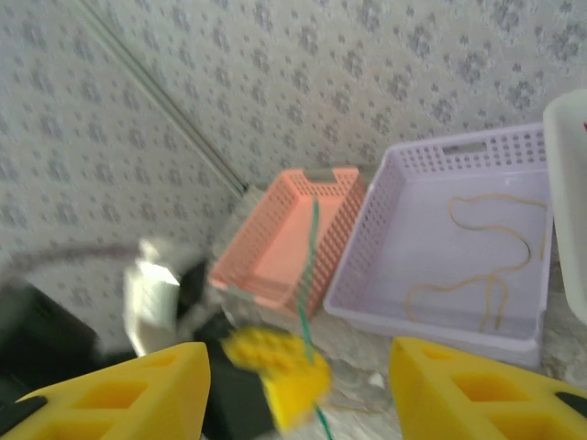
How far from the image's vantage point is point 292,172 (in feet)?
2.532

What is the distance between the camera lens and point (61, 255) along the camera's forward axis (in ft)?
2.327

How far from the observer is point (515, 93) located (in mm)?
538

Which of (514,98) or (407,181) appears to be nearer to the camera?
(514,98)

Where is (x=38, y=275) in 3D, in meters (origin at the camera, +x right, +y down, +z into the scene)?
(-0.491, 0.105, 0.678)

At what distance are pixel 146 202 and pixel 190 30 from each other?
1.283 feet

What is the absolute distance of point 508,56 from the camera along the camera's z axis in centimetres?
50.1

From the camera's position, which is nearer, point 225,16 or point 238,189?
point 225,16

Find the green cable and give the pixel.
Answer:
(311, 266)

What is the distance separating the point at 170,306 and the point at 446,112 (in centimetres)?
57.3

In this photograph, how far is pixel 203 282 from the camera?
0.772 ft

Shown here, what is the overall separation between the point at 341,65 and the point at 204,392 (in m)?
0.625

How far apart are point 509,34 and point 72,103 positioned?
0.791m

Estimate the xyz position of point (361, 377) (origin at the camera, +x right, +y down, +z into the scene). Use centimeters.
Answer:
(9.2, 21.5, 48.8)

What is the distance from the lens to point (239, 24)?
25.14 inches

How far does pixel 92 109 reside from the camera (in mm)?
760

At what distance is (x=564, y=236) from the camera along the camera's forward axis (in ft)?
1.189

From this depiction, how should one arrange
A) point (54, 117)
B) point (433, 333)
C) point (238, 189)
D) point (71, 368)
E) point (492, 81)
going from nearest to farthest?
point (71, 368), point (433, 333), point (492, 81), point (54, 117), point (238, 189)

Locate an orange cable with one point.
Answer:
[492,274]
